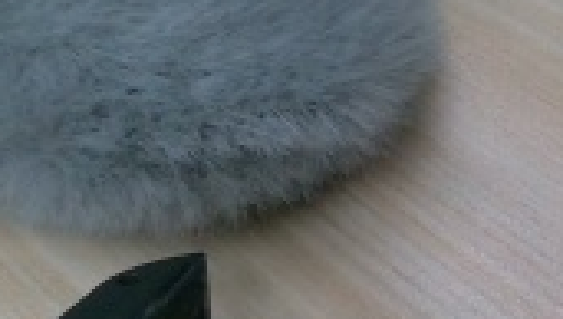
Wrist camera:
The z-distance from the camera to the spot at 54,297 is twelve centimetres.
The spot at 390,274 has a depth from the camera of eleven centimetres.
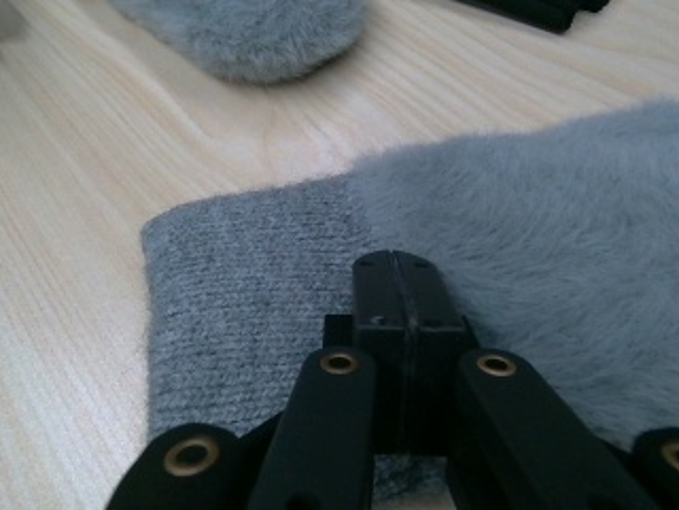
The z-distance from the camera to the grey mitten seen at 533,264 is eleven centimetres.
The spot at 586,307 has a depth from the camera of ten centimetres.
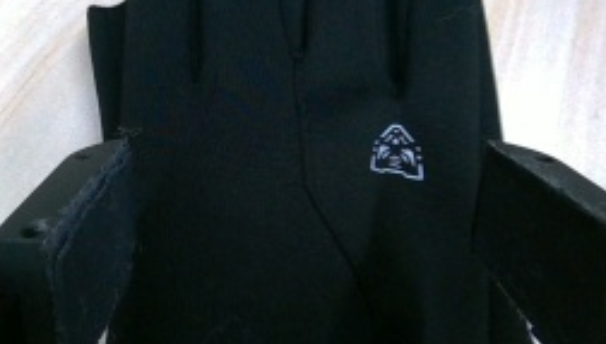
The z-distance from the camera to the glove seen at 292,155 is fourteen centimetres.
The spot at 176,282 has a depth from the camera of twelve centimetres.
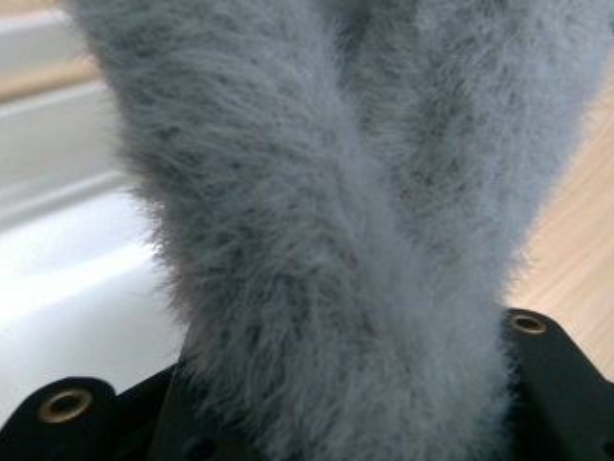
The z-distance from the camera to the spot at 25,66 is seventeen centimetres.
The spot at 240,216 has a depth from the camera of six centimetres.
